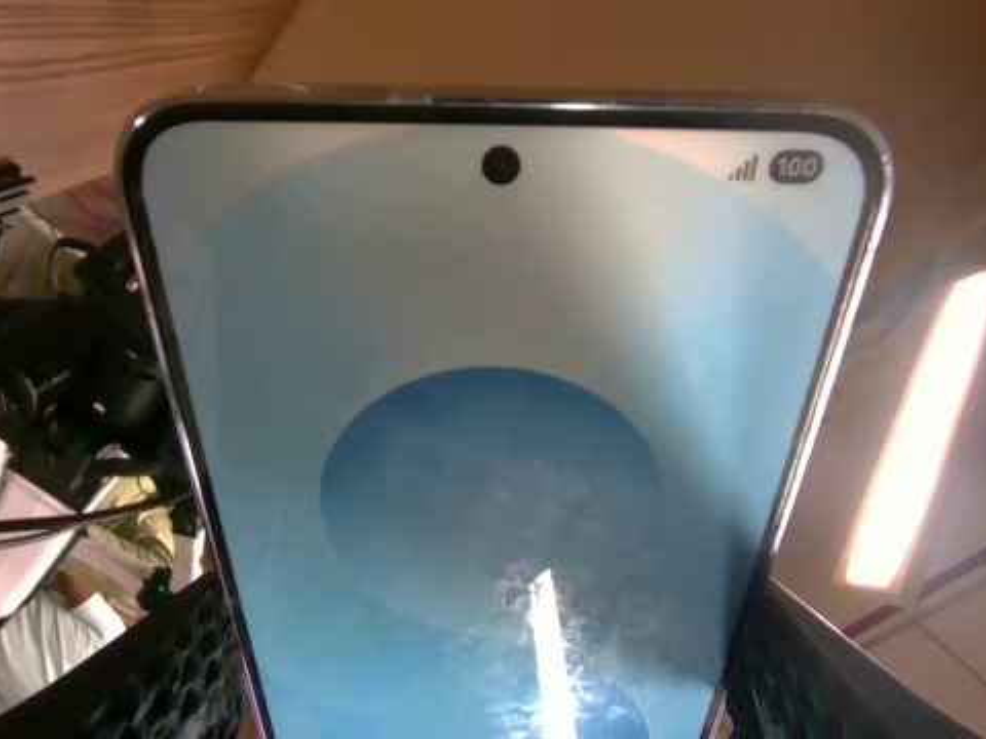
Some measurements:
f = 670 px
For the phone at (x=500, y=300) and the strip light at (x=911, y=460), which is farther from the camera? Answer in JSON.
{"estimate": "strip light"}
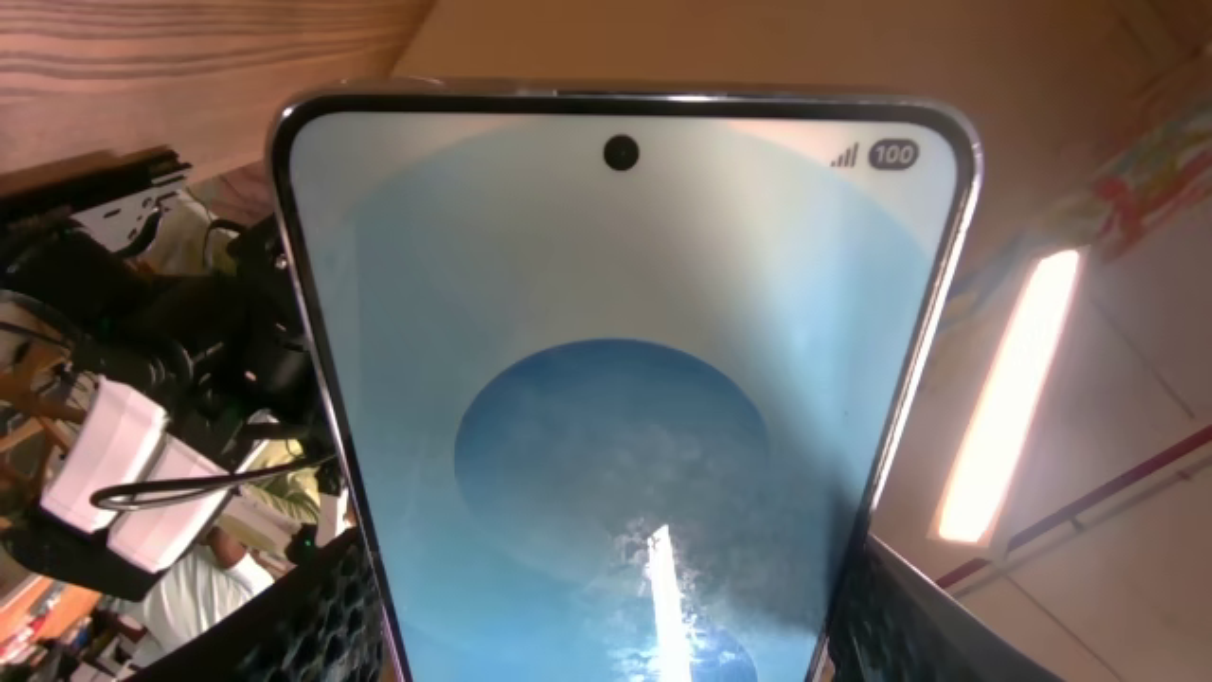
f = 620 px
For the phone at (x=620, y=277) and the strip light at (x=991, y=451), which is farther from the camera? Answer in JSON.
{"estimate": "strip light"}
